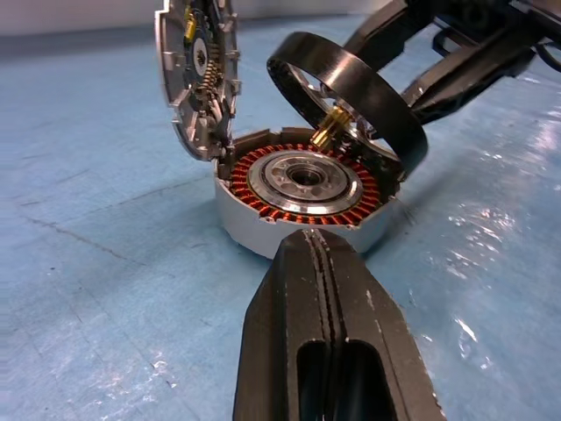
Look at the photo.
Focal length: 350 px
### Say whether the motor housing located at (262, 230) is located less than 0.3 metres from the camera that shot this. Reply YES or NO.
YES

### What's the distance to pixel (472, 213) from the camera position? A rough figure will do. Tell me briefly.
From the lens, pixel (472, 213) is about 0.22 metres away.

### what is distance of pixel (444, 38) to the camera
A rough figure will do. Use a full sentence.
From where the picture was taken, pixel (444, 38) is about 0.18 metres away.

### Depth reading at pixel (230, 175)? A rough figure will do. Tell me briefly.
Pixel (230, 175) sits 0.18 metres from the camera.

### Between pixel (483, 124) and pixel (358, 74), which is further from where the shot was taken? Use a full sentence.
Of pixel (358, 74) and pixel (483, 124), the more remote from the camera is pixel (483, 124).

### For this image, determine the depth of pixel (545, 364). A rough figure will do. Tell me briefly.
The depth at pixel (545, 364) is 0.14 metres.

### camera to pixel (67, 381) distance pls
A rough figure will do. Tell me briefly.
Pixel (67, 381) appears at a camera distance of 0.12 metres.

